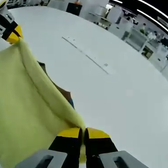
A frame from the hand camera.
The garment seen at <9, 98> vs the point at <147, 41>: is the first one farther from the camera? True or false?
false
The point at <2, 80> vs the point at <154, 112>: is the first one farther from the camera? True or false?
false
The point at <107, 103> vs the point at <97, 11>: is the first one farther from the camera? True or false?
false
